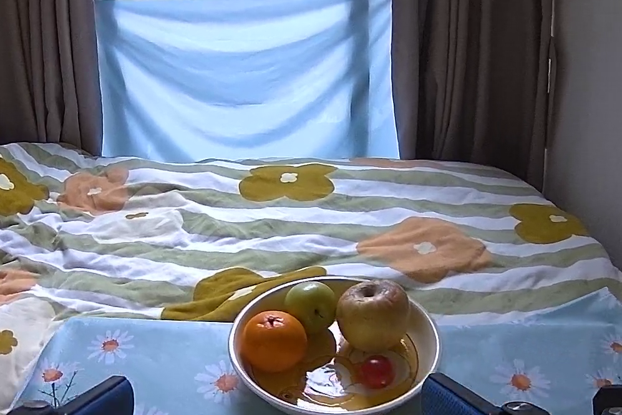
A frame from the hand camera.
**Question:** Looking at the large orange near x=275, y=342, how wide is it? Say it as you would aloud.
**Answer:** Sixty millimetres.

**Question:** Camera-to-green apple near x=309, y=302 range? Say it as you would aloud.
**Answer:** Four hundred sixty-one millimetres.

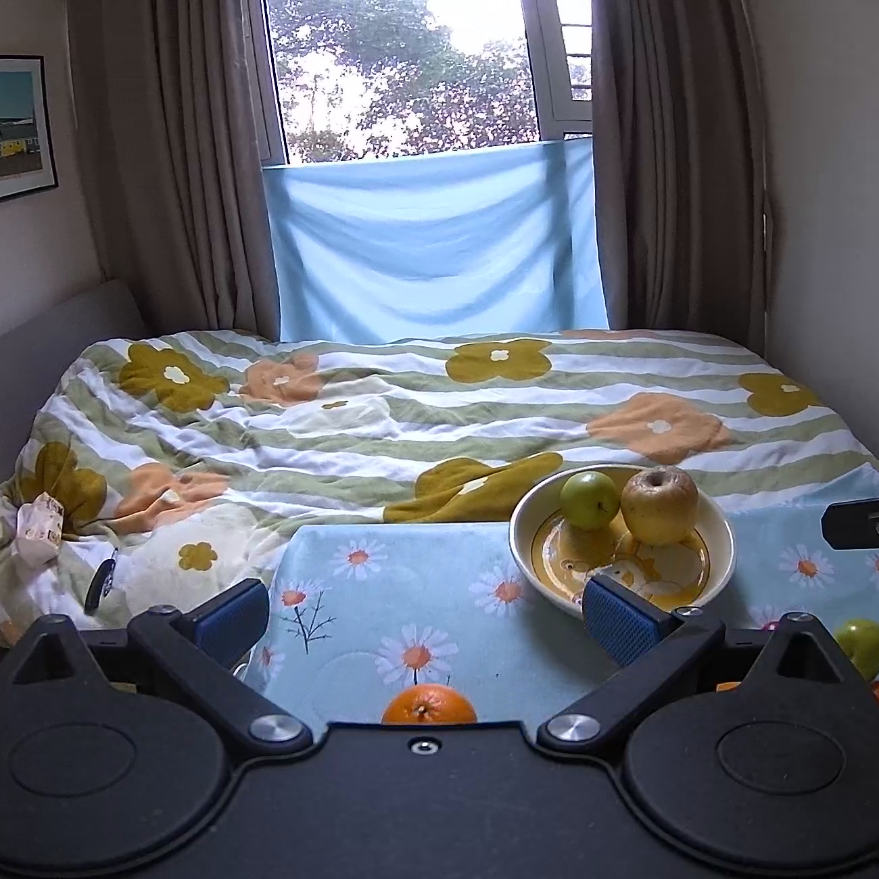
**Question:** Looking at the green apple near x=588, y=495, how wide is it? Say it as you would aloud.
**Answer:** Fifty-four millimetres.

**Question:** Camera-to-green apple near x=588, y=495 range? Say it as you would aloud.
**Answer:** Four hundred thirty-one millimetres.

